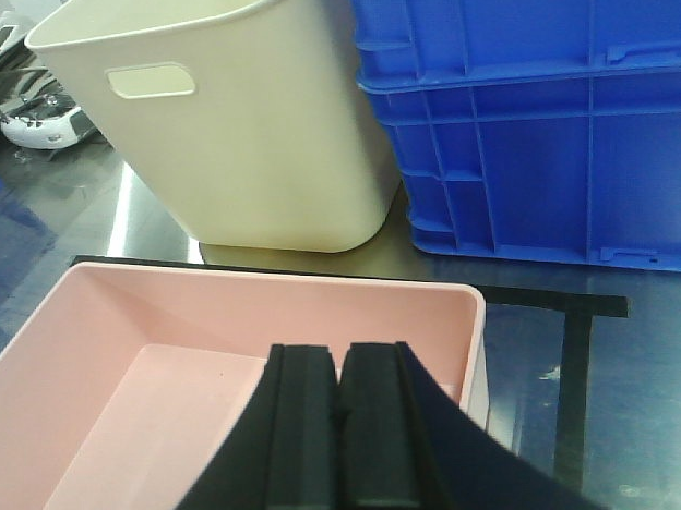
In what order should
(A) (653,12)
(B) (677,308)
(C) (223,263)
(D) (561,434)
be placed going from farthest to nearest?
(C) (223,263) → (B) (677,308) → (D) (561,434) → (A) (653,12)

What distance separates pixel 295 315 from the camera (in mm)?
370

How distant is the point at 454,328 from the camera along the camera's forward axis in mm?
322

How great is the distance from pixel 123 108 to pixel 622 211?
366 millimetres

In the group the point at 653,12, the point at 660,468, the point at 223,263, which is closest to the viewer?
the point at 653,12

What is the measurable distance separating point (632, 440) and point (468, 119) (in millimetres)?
215

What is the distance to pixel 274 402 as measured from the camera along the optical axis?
94 millimetres

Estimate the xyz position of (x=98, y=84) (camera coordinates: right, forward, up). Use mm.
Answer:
(-179, 398, 127)

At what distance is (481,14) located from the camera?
0.288 metres

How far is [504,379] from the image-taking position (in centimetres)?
36.8

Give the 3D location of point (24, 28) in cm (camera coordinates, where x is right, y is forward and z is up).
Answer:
(-55.2, 93.6, 39.7)

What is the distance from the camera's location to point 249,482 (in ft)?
0.242

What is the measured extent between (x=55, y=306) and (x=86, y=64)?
0.181 m

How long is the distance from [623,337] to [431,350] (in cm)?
13.2

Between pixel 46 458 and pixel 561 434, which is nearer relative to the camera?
pixel 561 434

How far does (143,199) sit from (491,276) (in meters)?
0.442

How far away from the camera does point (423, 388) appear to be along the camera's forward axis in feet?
0.315

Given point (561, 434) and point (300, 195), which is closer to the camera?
point (561, 434)

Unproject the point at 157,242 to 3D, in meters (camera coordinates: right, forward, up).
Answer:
(-0.202, 0.596, 0.014)

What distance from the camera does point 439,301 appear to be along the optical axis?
0.307 m

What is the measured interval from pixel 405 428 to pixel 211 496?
3.2 cm

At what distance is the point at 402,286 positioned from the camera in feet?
1.018

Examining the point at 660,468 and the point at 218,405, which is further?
the point at 218,405
